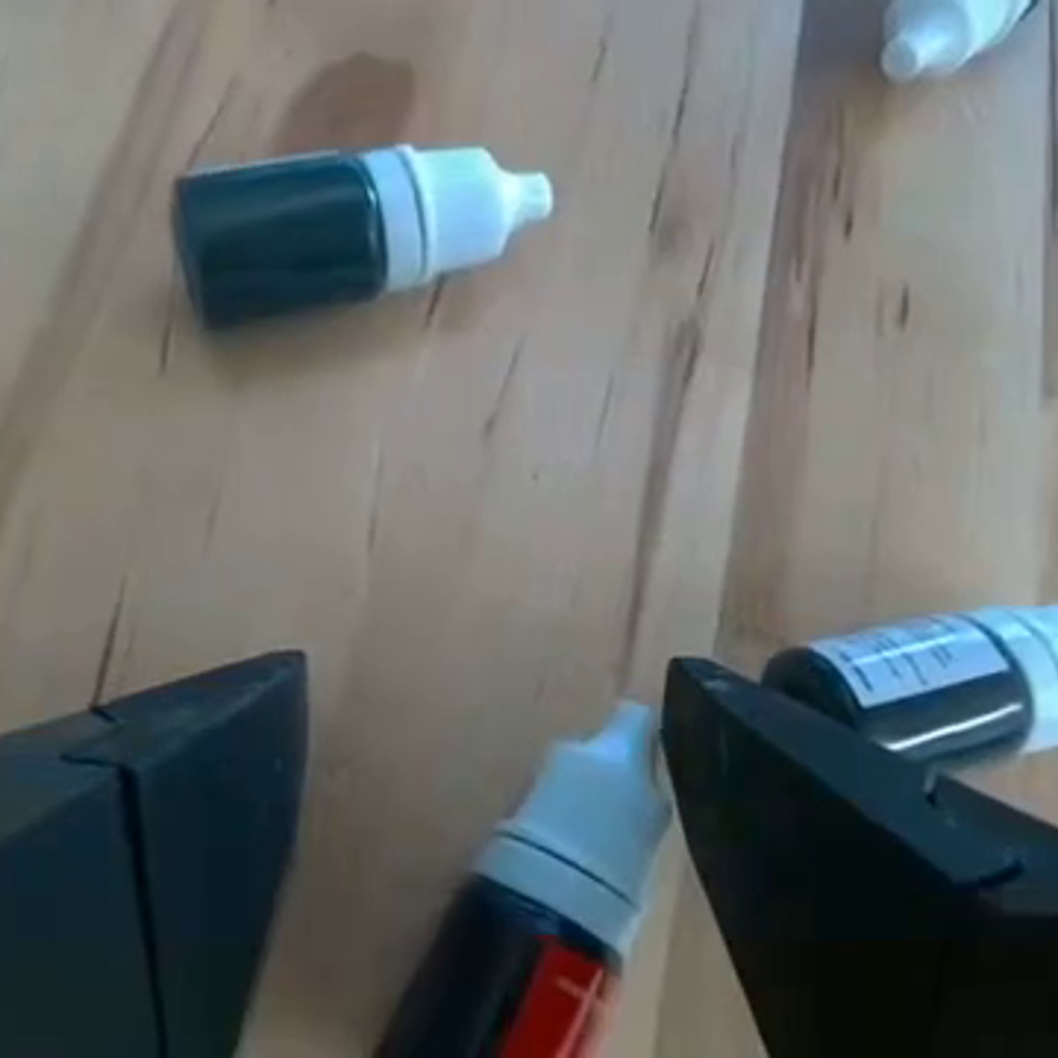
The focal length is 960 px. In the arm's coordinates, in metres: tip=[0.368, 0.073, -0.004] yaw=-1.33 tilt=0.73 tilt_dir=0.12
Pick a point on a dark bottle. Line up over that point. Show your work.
Dark bottle: at (936, 683)
Where the gripper would land: (491, 704)
Gap right in the image ≈ 0.046 m
Gap up in the image ≈ 0.000 m
Image right, in the arm's axes = (cos(yaw), sin(yaw)) = (cos(-1.33), sin(-1.33)) = (0.238, -0.971)
Image up, in the arm's axes = (-sin(yaw), cos(yaw)) = (0.971, 0.238)
Move = gap right × image right + gap up × image up = 0.046 × (0.238, -0.971) + 0.000 × (0.971, 0.238) = (0.011, -0.045) m
Target = tip + move = (0.368, 0.073) + (0.011, -0.045) = (0.379, 0.028) m
Length of the move = √(0.011² + (-0.045)²) = 0.046 m
Lined up before moving (within 0.02 m)? 0.046 ≥ 0.02, so no
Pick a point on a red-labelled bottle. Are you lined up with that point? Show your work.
Red-labelled bottle: at (562, 880)
Where the gripper would land: (491, 704)
Gap right in the image ≈ 0.004 m
Gap up in the image ≈ -0.021 m
Image right, in the arm's axes = (cos(yaw), sin(yaw)) = (cos(-1.33), sin(-1.33)) = (0.238, -0.971)
Image up, in the arm's axes = (-sin(yaw), cos(yaw)) = (0.971, 0.238)
Move = gap right × image right + gap up × image up = 0.004 × (0.238, -0.971) + (-0.021) × (0.971, 0.238) = (-0.019, -0.009) m
Target = tip + move = (0.368, 0.073) + (-0.019, -0.009) = (0.349, 0.064) m
Length of the move = √((-0.019)² + (-0.009)²) = 0.021 m
Lined up (within 0.02 m)? 0.021 ≥ 0.02, so no
